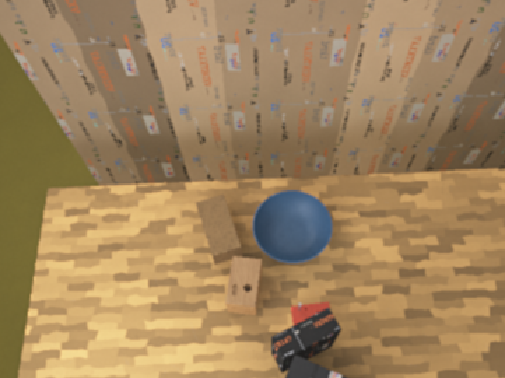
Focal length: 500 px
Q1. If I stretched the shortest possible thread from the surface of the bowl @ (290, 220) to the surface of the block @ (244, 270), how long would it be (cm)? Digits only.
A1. 2

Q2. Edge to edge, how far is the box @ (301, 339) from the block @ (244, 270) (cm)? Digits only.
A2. 8

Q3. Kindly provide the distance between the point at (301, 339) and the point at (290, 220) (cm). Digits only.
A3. 32

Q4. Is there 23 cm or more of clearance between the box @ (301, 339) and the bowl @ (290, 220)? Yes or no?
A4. No.

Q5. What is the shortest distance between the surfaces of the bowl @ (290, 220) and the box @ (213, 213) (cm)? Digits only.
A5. 3

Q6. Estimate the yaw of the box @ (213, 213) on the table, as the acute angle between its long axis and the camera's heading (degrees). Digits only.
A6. 14

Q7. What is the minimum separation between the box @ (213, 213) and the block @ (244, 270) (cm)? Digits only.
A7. 2

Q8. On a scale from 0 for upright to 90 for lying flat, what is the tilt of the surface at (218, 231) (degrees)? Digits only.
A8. 90

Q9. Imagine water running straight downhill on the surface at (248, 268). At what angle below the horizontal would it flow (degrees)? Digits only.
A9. 0

